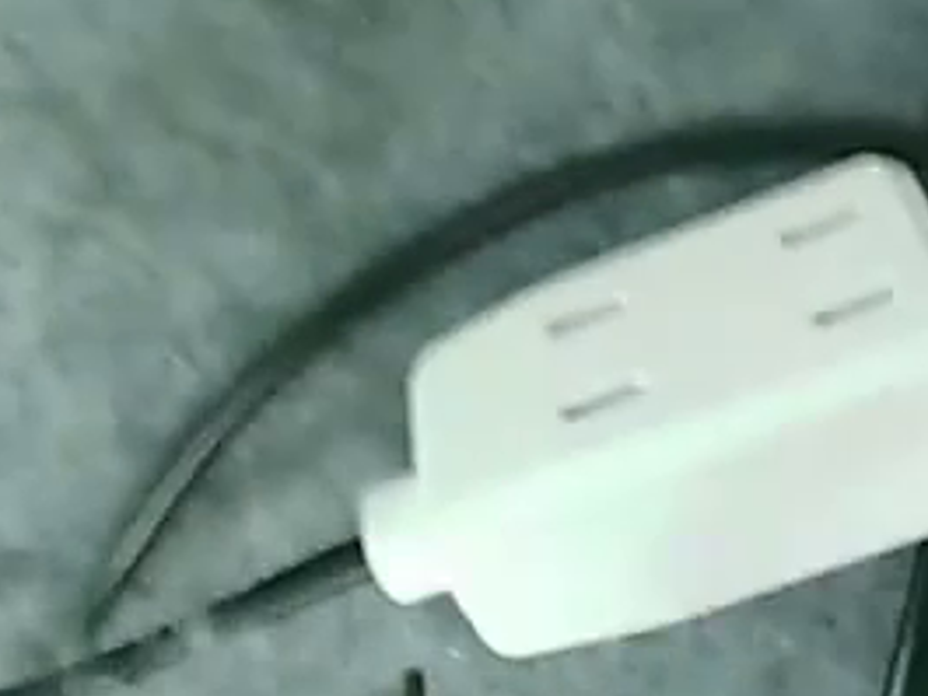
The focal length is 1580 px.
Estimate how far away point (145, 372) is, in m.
0.155
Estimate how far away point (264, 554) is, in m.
0.162
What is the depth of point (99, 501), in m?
0.160
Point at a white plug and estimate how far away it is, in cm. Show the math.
Pixel: (758, 400)
Edges: (617, 254), (735, 602)
Size in pixels = √((735 − 617)² + (602 − 254)²) = 367 px
Actual size ≈ 3.3 cm
Depth = focal length × actual size / size in pixels = 1580 × 3.3 / 367 = 14.2 cm
